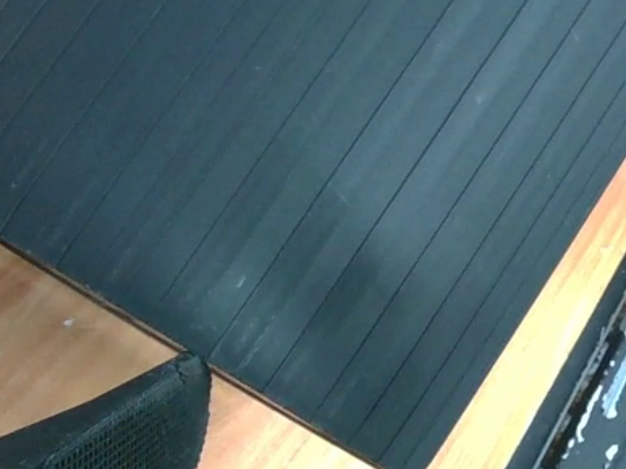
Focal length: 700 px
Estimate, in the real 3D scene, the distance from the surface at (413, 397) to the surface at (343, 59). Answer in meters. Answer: around 0.088 m
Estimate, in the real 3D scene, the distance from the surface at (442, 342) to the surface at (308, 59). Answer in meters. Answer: around 0.079 m
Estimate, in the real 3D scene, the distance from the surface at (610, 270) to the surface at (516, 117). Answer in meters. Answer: around 0.345 m
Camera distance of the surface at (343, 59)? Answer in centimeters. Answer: around 17.7 cm
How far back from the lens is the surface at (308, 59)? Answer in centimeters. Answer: around 17.6 cm
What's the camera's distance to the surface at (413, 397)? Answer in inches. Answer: around 7.1 in
